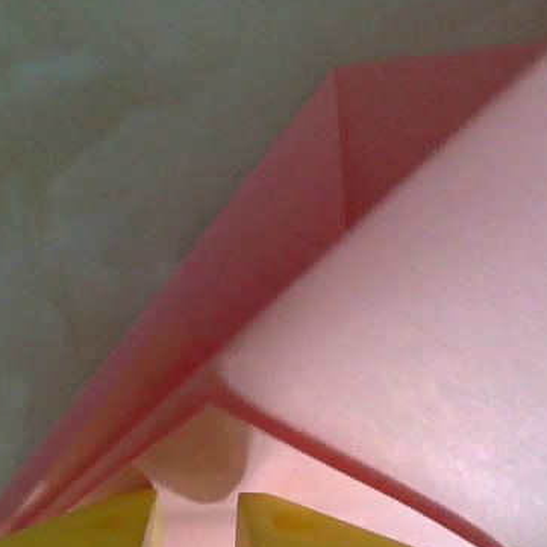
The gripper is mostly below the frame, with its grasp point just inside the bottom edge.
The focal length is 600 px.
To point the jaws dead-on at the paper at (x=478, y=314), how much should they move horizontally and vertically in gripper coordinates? 0.05 metres right, then 0.03 metres up.
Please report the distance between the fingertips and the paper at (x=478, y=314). Approximately 0.06 metres.
